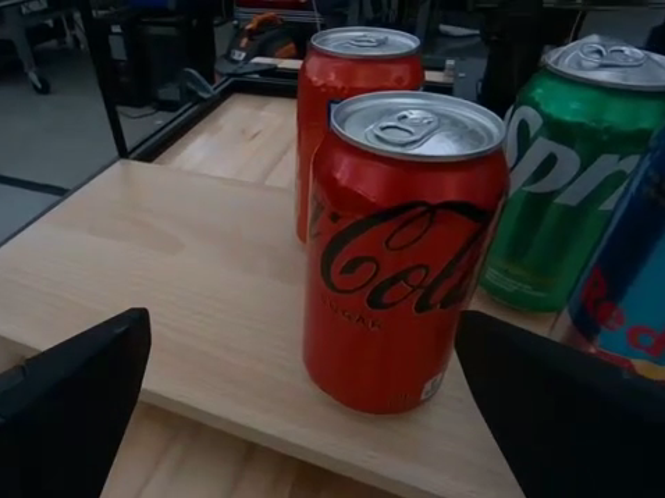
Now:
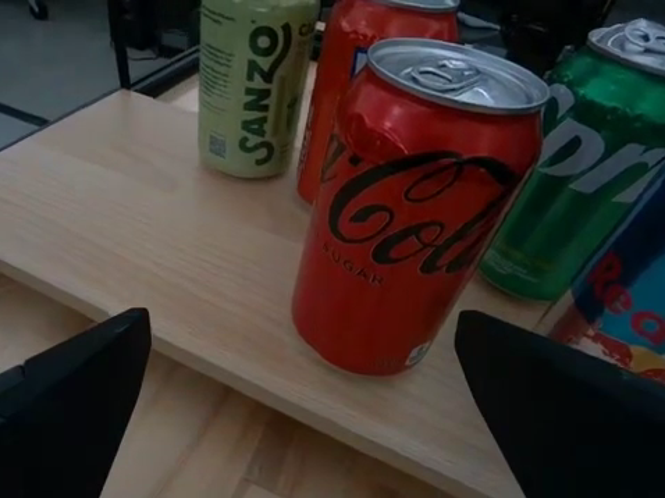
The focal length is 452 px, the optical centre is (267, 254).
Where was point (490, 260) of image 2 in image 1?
[493, 280]
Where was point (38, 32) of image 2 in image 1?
[43, 106]
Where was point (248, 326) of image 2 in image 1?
[263, 378]
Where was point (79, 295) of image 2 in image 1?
hidden
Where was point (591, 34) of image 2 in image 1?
[548, 55]
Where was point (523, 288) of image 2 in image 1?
[532, 303]
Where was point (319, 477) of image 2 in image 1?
out of view
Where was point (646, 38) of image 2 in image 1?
[600, 53]
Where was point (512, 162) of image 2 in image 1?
[481, 201]
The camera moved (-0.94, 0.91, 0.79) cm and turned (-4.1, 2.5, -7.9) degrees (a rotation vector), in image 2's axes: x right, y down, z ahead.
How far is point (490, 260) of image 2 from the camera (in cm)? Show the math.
Match in image 1: (493, 280)
Lens distortion: small
With the camera's turn undone = (493, 280) rotated by (4.1, -2.5, 7.9) degrees = (465, 276)
Disparity in x = 465 - 490 = -25 px
Pixels from centre = 465 - 267 = 198 px
Depth = (focal length * move right - pixels from centre * move ahead) / disparity = (452 * (-0.94) - 198 * 0.79) / (-25) = (-424.88 - 156.42) / (-25) = -581.3 / (-25) = 23.3 cm
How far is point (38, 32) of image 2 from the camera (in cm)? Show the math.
Match in image 1: (43, 106)
Lens distortion: small
With the camera's turn undone = (43, 106) rotated by (4.1, -2.5, 7.9) degrees = (37, 33)
Disparity in x = 37 - 38 = -1 px, too small to triangulate
Estimated depth ~ 275.8 cm
